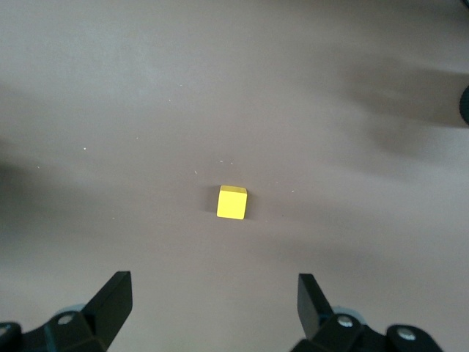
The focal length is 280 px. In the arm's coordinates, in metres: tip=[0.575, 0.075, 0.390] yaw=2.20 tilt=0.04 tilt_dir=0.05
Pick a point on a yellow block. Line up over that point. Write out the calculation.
Yellow block: at (233, 197)
Spot straight below the gripper: (233, 177)
Gap right in the picture ≈ 0.000 m
Gap up in the picture ≈ -0.030 m
Picture right, in the arm's axes = (cos(yaw), sin(yaw)) = (cos(2.20), sin(2.20)) = (-0.589, 0.808)
Picture up, in the arm's axes = (-sin(yaw), cos(yaw)) = (-0.808, -0.589)
Move = gap right × picture right + gap up × picture up = 0.000 × (-0.589, 0.808) + (-0.030) × (-0.808, -0.589) = (0.024, 0.018) m
Goal = tip + move = (0.575, 0.075) + (0.024, 0.018) = (0.599, 0.093) m
Length of the move = √(0.024² + 0.018²) = 0.030 m
Lined up already (within 0.02 m)? 0.030 ≥ 0.02, so no
